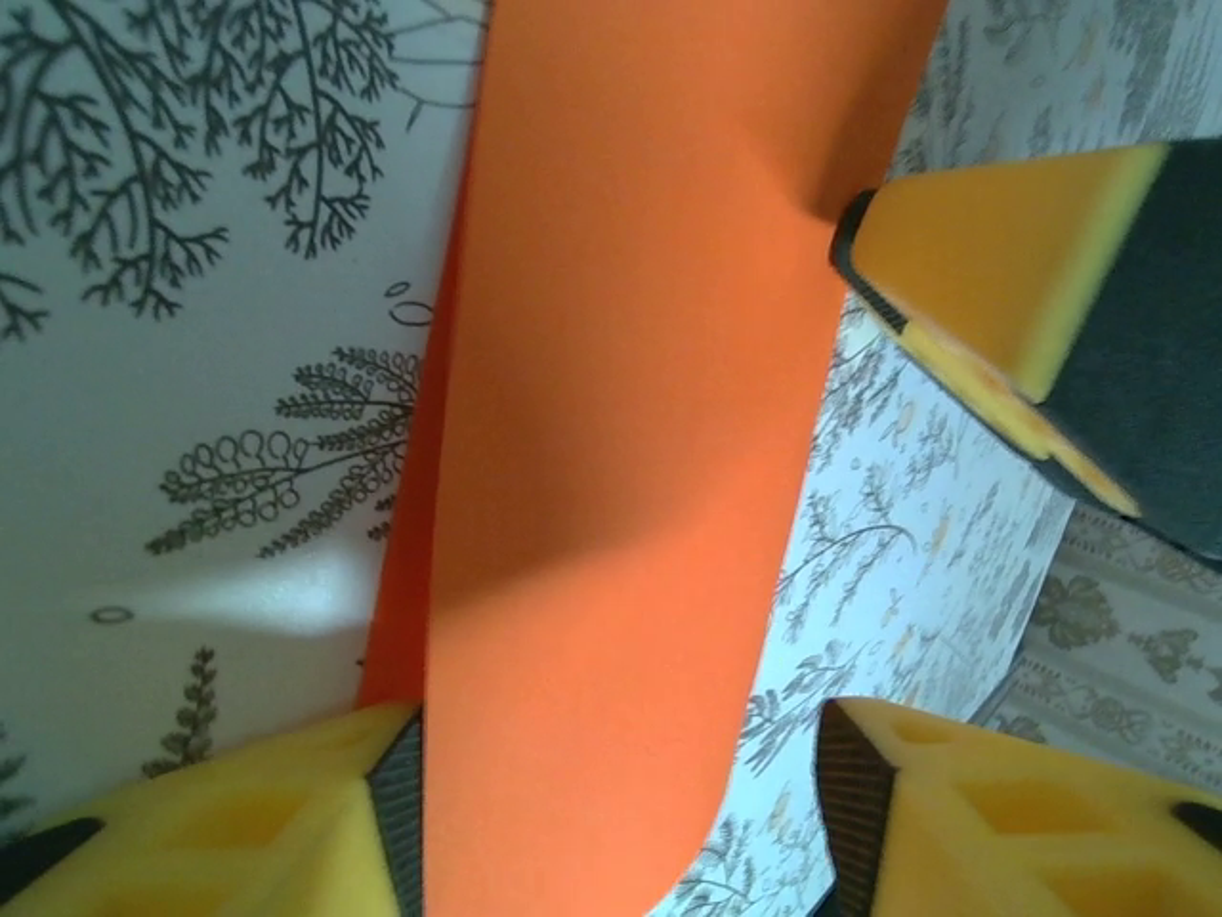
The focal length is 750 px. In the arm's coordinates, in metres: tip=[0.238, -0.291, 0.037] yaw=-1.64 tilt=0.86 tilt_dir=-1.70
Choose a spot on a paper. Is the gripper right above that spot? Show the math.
Paper: at (611, 476)
Where the gripper would land: (512, 652)
Gap right in the image ≈ 0.022 m
Gap up in the image ≈ 0.020 m
Image right, in the arm's axes = (cos(yaw), sin(yaw)) = (cos(-1.64), sin(-1.64)) = (-0.069, -0.998)
Image up, in the arm's axes = (-sin(yaw), cos(yaw)) = (0.998, -0.069)
Move = gap right × image right + gap up × image up = 0.022 × (-0.069, -0.998) + 0.020 × (0.998, -0.069) = (0.018, -0.023) m
New position = tip + move = (0.238, -0.291) + (0.018, -0.023) = (0.256, -0.314) m
Length of the move = √(0.018² + (-0.023)²) = 0.029 m
Lined up (within 0.02 m)? 0.029 ≥ 0.02, so no
